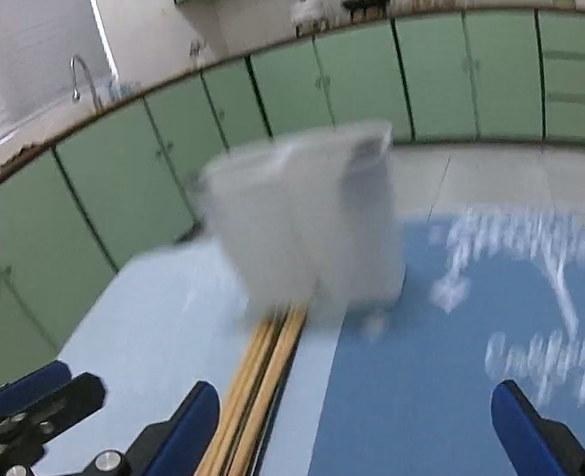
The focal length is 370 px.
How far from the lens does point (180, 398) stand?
0.854ft

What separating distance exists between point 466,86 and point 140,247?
1.771m

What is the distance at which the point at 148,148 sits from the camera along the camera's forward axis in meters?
1.582

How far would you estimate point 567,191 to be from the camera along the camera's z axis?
1196 mm

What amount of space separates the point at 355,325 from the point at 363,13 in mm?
2218

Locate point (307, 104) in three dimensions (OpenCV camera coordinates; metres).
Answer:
(0.070, -0.823, 2.163)

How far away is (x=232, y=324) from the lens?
318 mm

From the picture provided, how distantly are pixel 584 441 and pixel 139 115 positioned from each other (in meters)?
1.778

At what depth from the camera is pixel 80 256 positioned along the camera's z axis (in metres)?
1.345

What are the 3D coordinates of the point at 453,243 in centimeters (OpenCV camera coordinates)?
(14.5, 0.2, 31.3)

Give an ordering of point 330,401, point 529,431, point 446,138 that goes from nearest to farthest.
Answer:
point 529,431
point 330,401
point 446,138

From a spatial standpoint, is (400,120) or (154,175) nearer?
(154,175)

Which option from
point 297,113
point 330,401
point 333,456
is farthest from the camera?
point 297,113

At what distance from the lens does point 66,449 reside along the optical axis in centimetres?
24.6

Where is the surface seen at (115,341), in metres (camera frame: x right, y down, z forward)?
(-0.198, 0.104, 0.358)

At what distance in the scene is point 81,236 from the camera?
134.7cm

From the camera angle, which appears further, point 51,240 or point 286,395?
point 51,240

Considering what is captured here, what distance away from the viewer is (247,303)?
336 millimetres

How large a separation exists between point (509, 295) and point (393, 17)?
6.102 ft

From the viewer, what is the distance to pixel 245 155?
0.305 m

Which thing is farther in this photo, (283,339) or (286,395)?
(283,339)

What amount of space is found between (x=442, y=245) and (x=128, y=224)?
4.914 feet

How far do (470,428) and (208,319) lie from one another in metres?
0.246
